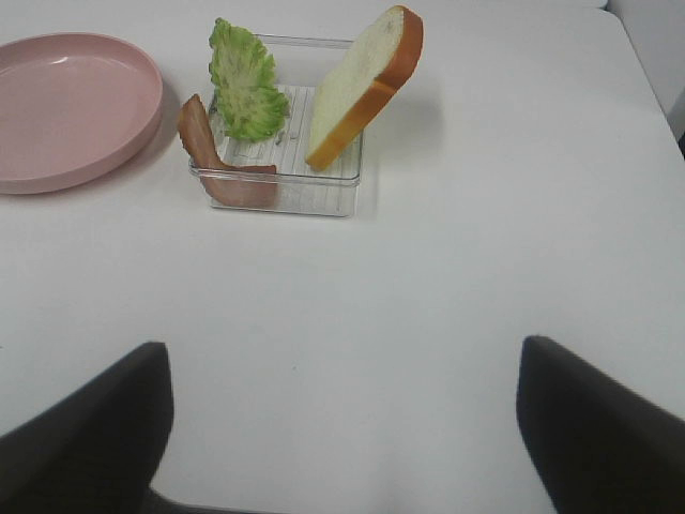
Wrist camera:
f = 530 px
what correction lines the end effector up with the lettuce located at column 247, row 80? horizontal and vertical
Centering the claw on the lettuce located at column 247, row 80 means moving it 8.0 cm to the left and 2.9 cm up.

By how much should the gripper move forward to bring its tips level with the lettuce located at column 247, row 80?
Only counting the approach direction, the lettuce located at column 247, row 80 is forward of the fingertip plane by 42.3 cm.

